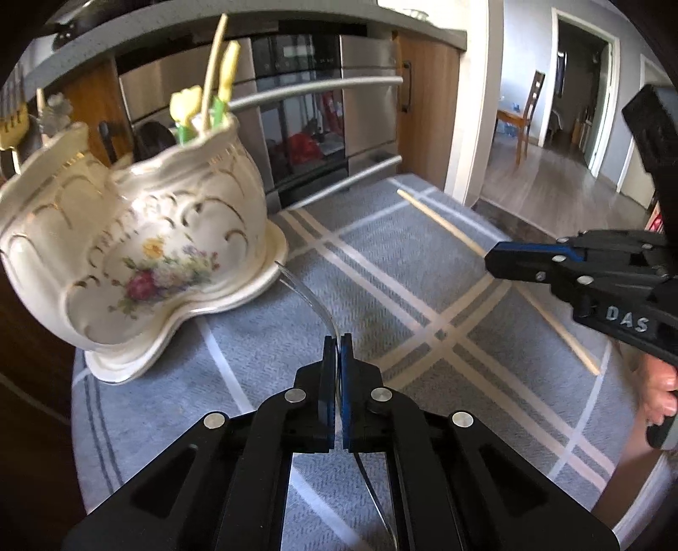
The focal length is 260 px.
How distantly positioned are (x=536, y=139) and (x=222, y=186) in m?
3.724

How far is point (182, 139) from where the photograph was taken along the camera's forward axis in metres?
0.128

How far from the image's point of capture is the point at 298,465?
0.353 feet

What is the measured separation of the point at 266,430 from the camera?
0.062 metres

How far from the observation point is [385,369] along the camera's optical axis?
14.4 centimetres

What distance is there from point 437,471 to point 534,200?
1.824 m

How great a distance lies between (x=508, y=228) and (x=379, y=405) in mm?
1311

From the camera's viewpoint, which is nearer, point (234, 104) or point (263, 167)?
point (234, 104)

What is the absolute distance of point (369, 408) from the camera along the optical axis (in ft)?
0.246

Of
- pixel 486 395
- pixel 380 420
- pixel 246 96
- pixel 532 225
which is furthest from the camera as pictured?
pixel 532 225

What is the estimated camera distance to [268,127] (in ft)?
1.232

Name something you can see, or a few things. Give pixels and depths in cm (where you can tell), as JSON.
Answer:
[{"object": "cream floral ceramic utensil holder", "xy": [126, 254], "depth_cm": 9.6}, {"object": "chair", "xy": [529, 118], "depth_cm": 142.5}, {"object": "silver fork", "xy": [311, 303]}]

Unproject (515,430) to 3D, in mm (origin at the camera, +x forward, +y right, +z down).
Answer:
(107, 102, 87)

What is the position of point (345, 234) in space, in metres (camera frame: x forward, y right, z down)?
(0.226, 0.006, -0.040)

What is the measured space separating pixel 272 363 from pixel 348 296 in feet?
0.227

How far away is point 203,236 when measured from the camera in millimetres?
115

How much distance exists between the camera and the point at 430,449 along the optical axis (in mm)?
54

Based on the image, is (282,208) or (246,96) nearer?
(246,96)
